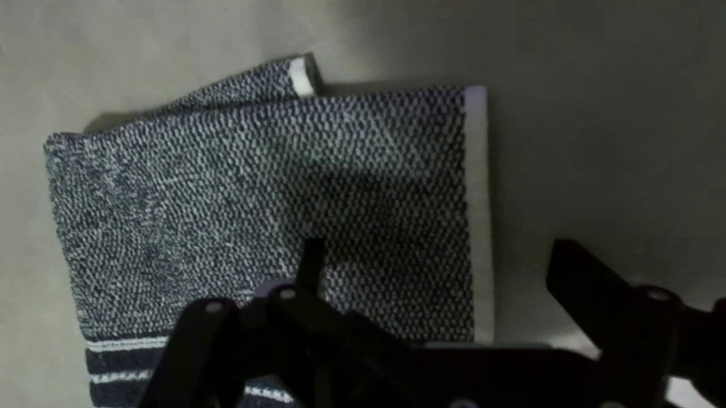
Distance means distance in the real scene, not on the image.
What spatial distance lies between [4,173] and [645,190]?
403mm

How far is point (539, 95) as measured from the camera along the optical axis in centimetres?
16.1

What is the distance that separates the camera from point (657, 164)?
0.149 m

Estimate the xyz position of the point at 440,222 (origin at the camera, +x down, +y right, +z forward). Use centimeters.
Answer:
(0.6, 3.0, 16.5)

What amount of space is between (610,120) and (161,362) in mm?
162

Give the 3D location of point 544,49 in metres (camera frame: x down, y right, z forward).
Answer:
(-0.060, 0.068, 0.158)

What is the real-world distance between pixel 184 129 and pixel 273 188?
0.166ft

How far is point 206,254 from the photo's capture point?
7.80 inches

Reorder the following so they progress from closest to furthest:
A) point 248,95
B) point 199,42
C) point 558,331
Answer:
1. point 558,331
2. point 248,95
3. point 199,42

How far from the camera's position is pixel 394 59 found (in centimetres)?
18.1

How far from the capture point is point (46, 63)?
10.68 inches

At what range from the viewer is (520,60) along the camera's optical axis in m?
0.162

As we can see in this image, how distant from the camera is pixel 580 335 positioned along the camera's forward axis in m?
0.168

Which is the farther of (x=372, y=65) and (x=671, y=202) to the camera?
(x=372, y=65)

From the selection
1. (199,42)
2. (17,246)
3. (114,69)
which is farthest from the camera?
(17,246)

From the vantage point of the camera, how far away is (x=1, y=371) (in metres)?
0.356

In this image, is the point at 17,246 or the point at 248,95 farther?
the point at 17,246

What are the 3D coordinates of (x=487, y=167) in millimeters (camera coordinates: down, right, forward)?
(-15, 45, 155)

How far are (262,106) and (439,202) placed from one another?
8.6cm

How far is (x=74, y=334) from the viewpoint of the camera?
12.00 inches

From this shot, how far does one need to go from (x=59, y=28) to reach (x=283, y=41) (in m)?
0.167

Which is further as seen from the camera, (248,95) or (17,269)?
(17,269)

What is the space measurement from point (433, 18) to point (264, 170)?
0.095 m
